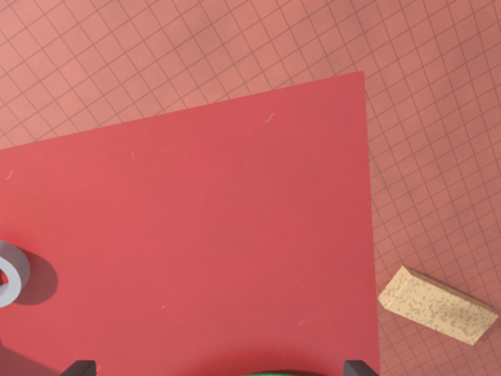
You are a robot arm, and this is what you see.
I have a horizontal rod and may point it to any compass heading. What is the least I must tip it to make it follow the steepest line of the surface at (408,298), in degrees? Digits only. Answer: 0
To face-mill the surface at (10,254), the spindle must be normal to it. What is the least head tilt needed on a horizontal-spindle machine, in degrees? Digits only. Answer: 0
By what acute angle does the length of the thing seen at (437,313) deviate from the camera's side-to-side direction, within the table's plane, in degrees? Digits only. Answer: 29
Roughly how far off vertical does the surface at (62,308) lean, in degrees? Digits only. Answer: 90
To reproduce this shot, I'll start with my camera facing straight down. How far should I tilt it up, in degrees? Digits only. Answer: 22
